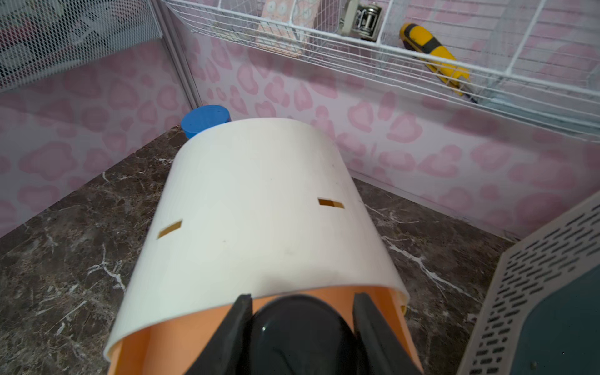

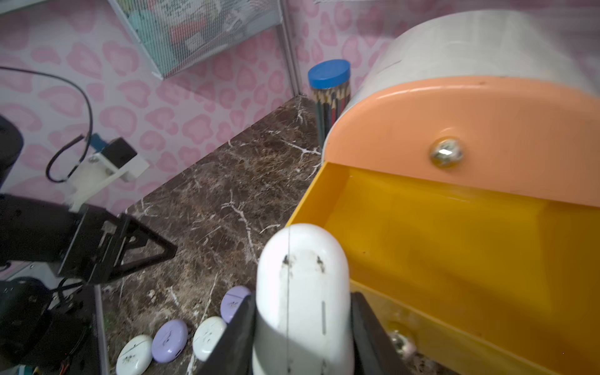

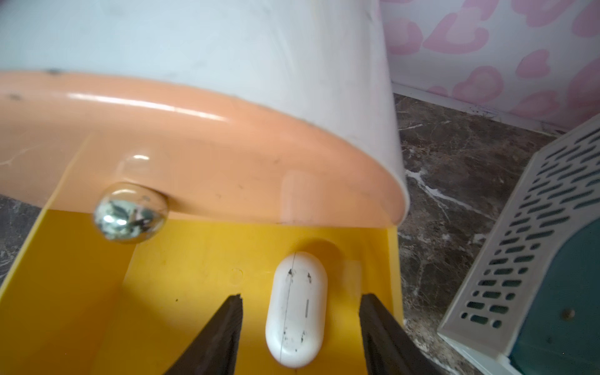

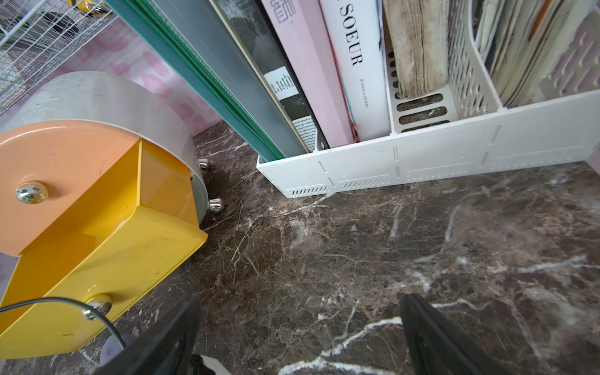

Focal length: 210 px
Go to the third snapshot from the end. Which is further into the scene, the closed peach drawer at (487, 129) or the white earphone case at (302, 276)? The closed peach drawer
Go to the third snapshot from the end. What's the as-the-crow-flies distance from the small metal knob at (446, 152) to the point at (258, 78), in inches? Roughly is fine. 26 in
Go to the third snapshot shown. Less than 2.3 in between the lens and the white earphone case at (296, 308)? No
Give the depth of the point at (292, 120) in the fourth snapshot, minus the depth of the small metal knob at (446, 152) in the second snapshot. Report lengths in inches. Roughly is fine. 5 in
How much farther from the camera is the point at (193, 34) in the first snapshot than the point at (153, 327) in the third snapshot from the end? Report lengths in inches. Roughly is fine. 9 in
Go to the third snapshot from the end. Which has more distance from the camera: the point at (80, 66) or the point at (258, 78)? The point at (258, 78)
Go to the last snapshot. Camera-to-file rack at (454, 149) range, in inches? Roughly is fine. 8 in
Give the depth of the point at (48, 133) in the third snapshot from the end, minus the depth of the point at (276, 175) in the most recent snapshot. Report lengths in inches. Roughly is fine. 7 in
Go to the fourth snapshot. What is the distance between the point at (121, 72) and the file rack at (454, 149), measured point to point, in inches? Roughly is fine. 25 in
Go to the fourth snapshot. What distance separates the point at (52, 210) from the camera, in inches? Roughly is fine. 10 in
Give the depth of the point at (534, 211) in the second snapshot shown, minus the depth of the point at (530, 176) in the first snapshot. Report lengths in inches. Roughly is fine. -5 in
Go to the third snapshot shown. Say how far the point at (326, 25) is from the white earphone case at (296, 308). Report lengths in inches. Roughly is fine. 6 in
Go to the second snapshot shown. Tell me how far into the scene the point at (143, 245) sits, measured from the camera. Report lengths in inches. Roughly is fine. 9 in
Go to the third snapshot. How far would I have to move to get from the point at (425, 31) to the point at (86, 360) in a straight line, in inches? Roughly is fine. 19 in
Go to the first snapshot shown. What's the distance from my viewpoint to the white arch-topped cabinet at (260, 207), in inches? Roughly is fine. 6 in
